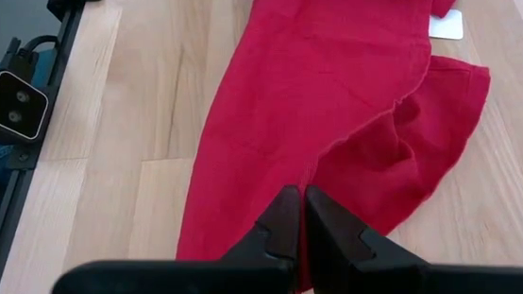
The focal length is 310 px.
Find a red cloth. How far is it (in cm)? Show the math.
Location: (345, 113)
Edges: (209, 115), (479, 115)
Apparent span = 479 − 209 = 270 px
True span ≈ 19.2 cm
Depth = focal length × true span ÷ apparent span = 310 × 19.2 ÷ 270 = 22.0 cm
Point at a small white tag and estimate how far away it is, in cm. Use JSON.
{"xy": [446, 27], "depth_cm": 26.3}
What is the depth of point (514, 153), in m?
0.21
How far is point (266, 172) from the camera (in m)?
0.20
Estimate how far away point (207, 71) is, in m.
0.27
